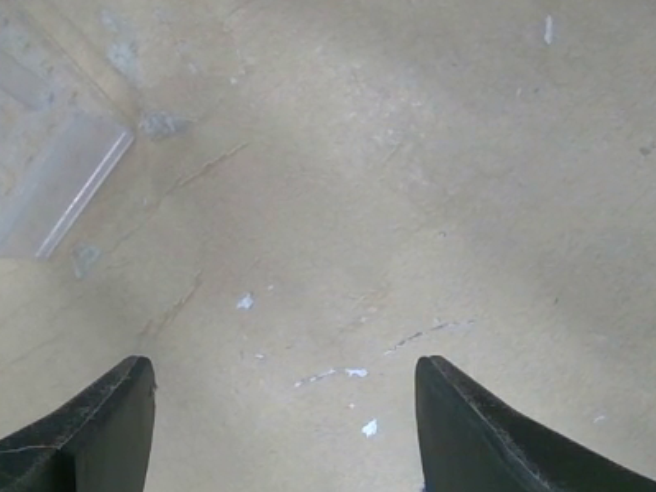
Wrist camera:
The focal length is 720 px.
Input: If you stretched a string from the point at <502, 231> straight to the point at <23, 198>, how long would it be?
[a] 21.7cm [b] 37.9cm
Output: [a] 21.7cm
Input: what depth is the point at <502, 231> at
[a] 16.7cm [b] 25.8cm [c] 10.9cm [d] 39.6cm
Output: [b] 25.8cm
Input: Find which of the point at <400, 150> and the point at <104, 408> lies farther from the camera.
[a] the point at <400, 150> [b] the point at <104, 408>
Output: [a] the point at <400, 150>
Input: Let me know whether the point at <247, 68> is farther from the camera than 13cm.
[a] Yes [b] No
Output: [a] Yes
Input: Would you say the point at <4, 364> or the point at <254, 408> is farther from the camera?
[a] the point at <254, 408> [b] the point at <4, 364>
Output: [b] the point at <4, 364>
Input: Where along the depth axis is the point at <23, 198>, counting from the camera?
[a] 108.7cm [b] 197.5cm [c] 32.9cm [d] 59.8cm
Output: [c] 32.9cm
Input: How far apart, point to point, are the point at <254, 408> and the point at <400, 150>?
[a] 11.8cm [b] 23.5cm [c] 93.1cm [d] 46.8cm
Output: [a] 11.8cm
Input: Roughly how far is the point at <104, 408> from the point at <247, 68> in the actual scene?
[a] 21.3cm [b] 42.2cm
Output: [a] 21.3cm
